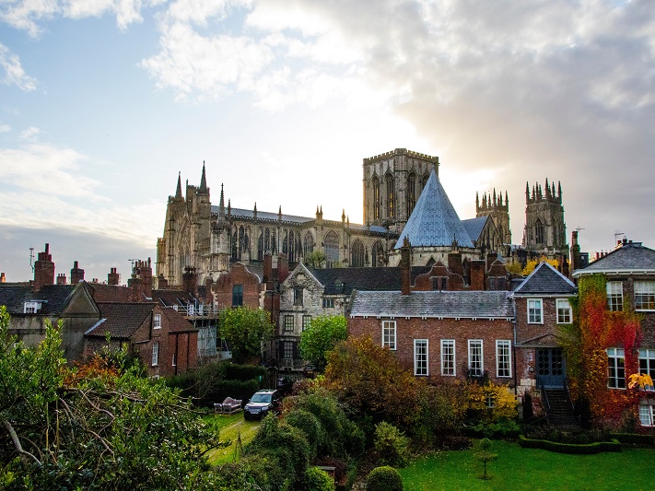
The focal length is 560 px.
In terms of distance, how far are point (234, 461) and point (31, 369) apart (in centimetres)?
1125

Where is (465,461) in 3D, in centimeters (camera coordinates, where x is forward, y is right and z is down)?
(2611, 641, 1000)

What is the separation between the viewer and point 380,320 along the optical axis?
122 ft

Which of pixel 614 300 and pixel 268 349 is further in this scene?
pixel 268 349

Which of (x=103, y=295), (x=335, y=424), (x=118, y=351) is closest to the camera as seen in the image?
(x=118, y=351)

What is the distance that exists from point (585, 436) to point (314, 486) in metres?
16.6

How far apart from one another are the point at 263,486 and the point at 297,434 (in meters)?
4.62

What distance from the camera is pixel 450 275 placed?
47301 mm

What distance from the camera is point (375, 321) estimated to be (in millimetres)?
37205

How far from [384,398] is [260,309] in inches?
947

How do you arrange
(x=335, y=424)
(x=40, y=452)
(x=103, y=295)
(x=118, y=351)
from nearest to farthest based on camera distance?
(x=40, y=452) → (x=118, y=351) → (x=335, y=424) → (x=103, y=295)

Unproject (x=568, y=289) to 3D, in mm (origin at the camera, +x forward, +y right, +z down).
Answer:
(32723, 14029, 2577)

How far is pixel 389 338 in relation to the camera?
36.7 meters

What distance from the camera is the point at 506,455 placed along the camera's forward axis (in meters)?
26.9

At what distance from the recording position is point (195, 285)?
60151mm

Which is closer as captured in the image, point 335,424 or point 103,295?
point 335,424

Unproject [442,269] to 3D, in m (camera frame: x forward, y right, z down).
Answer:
(47.83, 9.78, 2.04)

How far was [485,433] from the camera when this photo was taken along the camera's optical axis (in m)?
30.1

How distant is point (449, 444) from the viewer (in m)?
28.7

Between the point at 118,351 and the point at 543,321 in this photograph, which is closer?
the point at 118,351

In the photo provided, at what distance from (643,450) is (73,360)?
1210 inches

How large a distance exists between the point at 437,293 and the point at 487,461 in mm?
13594

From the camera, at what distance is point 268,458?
55.8ft
